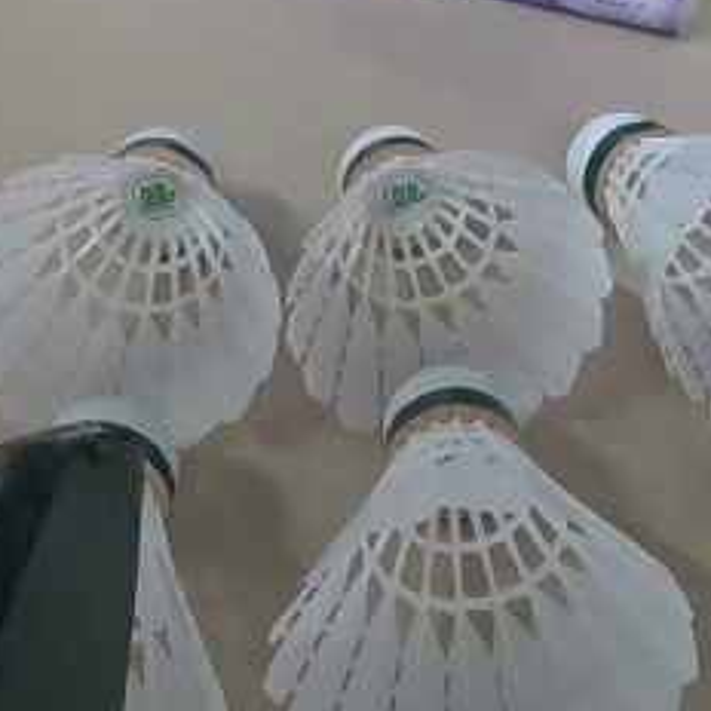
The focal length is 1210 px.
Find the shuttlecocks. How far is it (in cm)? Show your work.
Position in the image: (448, 271)
Endpoints: (290, 293), (608, 275)
Size in pixels = sqrt((608 - 290)^2 + (293 - 275)^2) = 319 px
Physical size: about 6.4 cm
Distance from the camera = focal length * physical size / size in pixels = 1210 * 6.4 / 319 = 24.3 cm
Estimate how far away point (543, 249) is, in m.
0.244
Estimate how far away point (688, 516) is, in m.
0.227
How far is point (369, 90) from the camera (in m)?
0.327
